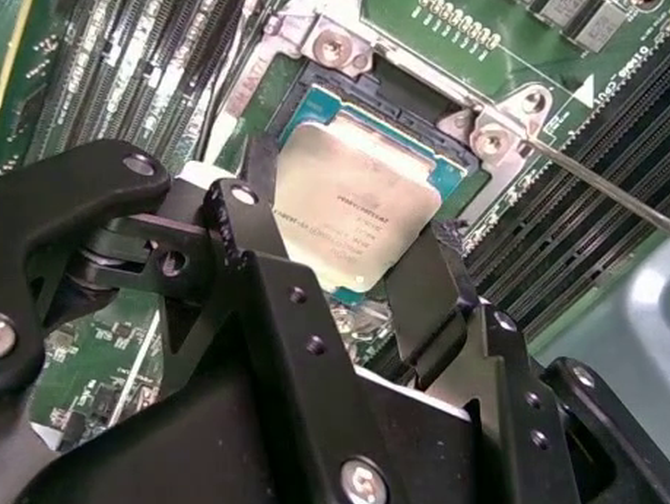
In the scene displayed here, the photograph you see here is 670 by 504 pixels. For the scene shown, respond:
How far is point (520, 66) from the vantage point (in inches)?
5.46

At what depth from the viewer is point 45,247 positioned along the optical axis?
0.078m

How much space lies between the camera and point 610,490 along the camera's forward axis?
99 millimetres

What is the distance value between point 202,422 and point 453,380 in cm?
6.0

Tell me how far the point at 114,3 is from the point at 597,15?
0.107 metres

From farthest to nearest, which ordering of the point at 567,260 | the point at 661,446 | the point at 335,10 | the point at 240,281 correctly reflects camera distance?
the point at 567,260 > the point at 661,446 > the point at 335,10 > the point at 240,281

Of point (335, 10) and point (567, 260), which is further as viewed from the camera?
point (567, 260)

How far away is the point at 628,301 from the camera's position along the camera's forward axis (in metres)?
0.178

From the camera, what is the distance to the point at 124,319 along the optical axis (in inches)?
7.21

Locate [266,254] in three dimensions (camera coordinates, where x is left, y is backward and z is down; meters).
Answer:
(0.011, -0.091, 0.000)

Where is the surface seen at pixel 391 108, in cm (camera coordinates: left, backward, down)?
(-1.4, -14.1, -3.5)

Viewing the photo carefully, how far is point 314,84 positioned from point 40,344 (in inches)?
3.67

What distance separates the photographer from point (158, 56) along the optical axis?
133 millimetres

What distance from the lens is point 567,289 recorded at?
7.07 inches

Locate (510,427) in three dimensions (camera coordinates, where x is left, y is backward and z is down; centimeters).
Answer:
(-2.6, -8.7, 2.6)

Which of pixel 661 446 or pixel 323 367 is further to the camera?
pixel 661 446

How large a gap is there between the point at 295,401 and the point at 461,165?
0.318ft

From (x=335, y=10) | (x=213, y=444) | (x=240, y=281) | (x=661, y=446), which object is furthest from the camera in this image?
(x=661, y=446)

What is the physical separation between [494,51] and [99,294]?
0.103 metres

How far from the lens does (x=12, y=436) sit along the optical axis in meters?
0.061

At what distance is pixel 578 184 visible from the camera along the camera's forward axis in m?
0.159

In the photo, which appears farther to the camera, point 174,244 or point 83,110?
point 83,110

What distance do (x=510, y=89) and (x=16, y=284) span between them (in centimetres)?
11.9
